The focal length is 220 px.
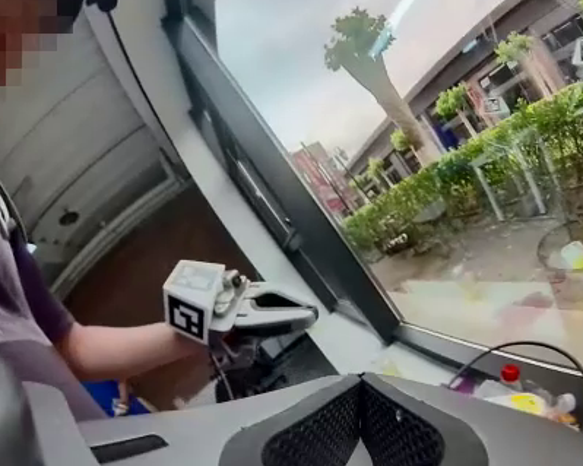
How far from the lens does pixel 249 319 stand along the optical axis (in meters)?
0.281

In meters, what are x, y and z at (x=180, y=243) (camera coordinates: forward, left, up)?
(2.418, 1.214, -0.086)

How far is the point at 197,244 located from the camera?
2431 mm

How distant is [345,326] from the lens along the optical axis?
3.964 feet

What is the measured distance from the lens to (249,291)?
0.326m

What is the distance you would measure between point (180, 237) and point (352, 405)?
265.6 cm

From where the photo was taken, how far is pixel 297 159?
807 mm

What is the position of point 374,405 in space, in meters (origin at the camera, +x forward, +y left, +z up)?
(0.072, -0.032, -0.074)

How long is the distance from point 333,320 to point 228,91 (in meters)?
1.376

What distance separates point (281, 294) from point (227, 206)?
1384mm

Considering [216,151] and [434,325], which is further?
[216,151]

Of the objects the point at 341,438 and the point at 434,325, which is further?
the point at 434,325

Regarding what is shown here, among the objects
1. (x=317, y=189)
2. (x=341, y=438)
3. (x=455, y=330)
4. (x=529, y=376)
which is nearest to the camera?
(x=341, y=438)

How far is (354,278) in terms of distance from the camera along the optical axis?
2.512 ft

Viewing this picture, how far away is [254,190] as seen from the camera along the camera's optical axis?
1.537 m

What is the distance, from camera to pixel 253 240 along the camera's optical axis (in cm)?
158.6

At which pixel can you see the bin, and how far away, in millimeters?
[539, 377], 206 millimeters

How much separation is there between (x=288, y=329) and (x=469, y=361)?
513 mm
